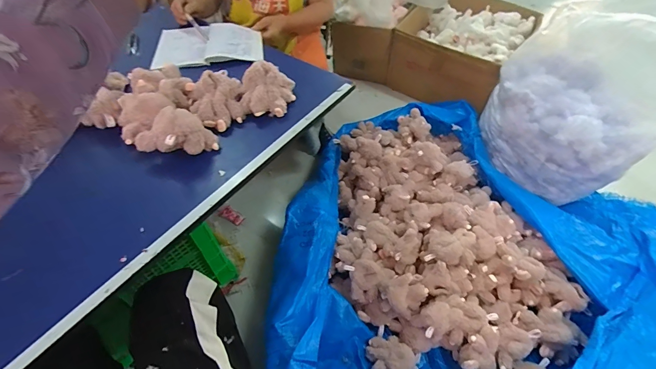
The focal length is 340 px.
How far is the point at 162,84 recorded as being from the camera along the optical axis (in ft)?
2.06

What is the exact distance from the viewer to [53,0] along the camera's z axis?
236mm

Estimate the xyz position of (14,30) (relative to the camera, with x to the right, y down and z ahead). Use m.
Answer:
(-0.212, -0.104, 0.227)

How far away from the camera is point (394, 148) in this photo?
123.8 centimetres

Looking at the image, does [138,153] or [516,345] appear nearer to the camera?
[138,153]

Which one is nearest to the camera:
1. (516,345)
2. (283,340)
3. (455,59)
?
(283,340)

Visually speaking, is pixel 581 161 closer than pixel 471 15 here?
Yes

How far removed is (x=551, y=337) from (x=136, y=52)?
4.246 feet

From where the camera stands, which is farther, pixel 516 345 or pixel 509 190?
pixel 509 190

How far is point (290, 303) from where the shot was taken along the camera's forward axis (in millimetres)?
832

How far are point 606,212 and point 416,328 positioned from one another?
754mm

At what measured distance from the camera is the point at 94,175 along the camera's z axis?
571 mm

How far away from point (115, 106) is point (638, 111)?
1.27 m

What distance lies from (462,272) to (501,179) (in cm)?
36.7

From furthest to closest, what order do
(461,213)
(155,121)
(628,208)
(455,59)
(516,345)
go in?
(455,59)
(628,208)
(461,213)
(516,345)
(155,121)

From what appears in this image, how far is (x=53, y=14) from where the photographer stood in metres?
0.24

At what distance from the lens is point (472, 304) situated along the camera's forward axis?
0.87 meters

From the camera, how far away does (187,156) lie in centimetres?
61.0

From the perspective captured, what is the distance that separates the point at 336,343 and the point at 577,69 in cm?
102.8

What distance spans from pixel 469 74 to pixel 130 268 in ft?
4.39

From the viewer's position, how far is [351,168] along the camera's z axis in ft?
3.84

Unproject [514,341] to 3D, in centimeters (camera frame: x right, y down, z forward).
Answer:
(46.5, 39.1, 84.1)

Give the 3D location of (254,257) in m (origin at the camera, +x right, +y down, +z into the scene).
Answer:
(-0.234, 0.233, 1.067)
